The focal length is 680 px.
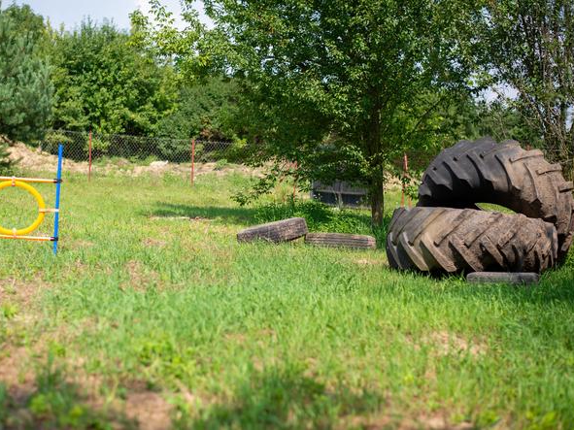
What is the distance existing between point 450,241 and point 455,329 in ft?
6.66

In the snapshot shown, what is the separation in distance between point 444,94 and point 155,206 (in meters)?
7.83

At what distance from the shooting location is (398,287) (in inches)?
244

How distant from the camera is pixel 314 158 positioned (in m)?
12.4

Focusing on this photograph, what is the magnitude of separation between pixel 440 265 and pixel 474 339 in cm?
220

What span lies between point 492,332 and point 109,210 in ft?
35.4

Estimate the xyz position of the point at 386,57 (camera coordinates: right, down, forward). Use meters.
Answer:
(1.68, -2.67, 11.50)

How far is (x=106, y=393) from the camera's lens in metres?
3.59

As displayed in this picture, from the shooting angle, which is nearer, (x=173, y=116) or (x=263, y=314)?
(x=263, y=314)

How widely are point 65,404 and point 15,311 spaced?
200 cm

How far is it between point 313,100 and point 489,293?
595 centimetres

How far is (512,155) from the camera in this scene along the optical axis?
8021 millimetres

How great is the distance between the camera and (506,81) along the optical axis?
11.3 meters

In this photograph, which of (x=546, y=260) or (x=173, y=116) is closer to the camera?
(x=546, y=260)

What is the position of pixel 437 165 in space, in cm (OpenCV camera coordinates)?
(190, -62, 855)

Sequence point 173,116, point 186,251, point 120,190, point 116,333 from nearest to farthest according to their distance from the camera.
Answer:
point 116,333
point 186,251
point 120,190
point 173,116

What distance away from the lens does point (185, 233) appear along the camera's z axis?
10.6 metres

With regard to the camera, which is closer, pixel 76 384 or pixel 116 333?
pixel 76 384

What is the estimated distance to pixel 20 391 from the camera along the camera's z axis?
143 inches

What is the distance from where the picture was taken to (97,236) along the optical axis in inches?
377

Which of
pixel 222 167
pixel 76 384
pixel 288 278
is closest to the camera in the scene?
pixel 76 384

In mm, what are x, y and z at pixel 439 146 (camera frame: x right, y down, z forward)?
(2921, -1321, 12999)

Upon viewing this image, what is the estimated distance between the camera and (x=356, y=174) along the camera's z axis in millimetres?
12472
